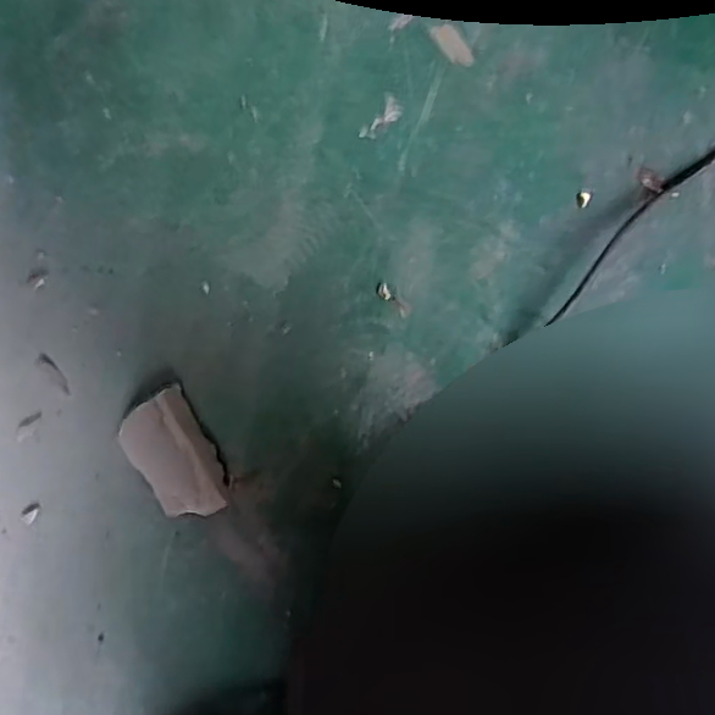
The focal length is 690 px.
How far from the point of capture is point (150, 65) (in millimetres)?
522

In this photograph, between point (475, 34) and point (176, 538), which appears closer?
point (475, 34)

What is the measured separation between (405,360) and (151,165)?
245mm

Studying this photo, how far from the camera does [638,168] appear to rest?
0.488 m

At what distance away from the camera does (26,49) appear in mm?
535

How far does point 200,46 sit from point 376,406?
0.300m

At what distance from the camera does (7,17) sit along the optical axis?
0.533 metres

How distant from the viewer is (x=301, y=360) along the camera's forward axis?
533 millimetres

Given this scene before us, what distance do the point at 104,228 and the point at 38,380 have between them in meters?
0.135

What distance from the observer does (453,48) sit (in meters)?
0.498

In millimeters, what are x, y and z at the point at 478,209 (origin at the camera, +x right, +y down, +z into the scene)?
(89, -108, 506)

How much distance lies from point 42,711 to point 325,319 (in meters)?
0.422

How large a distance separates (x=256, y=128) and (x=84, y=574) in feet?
1.273

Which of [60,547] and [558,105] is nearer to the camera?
[558,105]

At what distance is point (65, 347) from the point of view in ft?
1.822

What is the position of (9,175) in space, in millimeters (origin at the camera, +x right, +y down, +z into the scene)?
(-275, -144, 546)

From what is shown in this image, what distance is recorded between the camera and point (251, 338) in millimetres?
535

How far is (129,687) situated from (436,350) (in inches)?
15.05

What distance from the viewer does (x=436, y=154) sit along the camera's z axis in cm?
50.7

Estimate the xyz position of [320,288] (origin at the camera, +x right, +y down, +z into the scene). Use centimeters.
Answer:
(-2.8, -5.2, 52.6)

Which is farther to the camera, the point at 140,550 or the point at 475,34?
the point at 140,550
